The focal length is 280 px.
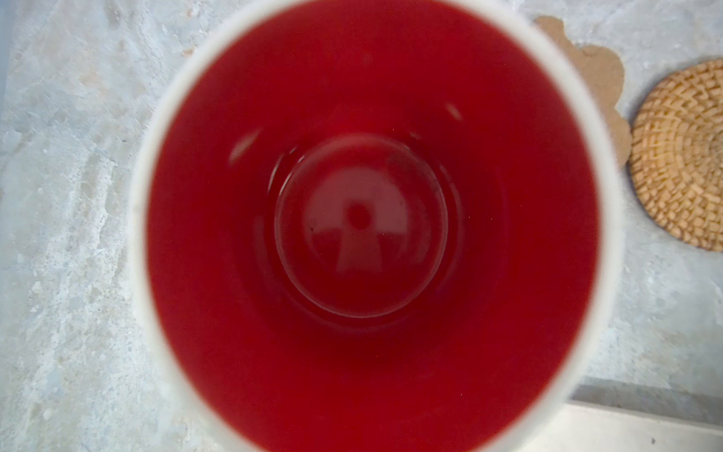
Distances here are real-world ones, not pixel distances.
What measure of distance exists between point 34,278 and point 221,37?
27.6 cm

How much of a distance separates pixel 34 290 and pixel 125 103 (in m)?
0.149

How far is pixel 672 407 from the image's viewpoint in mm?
176

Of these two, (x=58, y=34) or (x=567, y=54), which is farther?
(x=58, y=34)

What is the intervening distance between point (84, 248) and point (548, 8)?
359 millimetres

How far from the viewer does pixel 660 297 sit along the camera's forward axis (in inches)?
7.07

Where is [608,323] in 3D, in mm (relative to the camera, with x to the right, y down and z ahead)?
(150, 56, 180)

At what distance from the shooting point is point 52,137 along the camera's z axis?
0.198 metres

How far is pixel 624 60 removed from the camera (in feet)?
0.612

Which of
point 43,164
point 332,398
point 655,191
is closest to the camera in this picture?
point 332,398

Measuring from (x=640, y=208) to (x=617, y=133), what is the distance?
0.149ft

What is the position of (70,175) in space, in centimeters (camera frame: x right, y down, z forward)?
(-22.1, -3.6, 19.6)

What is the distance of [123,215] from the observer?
0.194 metres

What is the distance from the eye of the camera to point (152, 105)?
19.6 cm

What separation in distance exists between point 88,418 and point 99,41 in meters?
0.263

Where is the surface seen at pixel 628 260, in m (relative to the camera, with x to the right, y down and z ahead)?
(0.163, 0.019, 0.181)

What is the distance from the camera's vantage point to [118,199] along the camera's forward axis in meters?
0.194

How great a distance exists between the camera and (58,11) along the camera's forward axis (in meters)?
0.202

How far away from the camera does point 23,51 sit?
20.2 cm

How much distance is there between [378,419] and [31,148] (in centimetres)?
30.9

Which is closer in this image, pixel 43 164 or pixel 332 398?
pixel 332 398

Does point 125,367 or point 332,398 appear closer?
point 332,398

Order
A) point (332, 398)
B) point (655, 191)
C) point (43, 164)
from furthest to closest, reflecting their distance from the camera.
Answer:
point (43, 164) → point (655, 191) → point (332, 398)
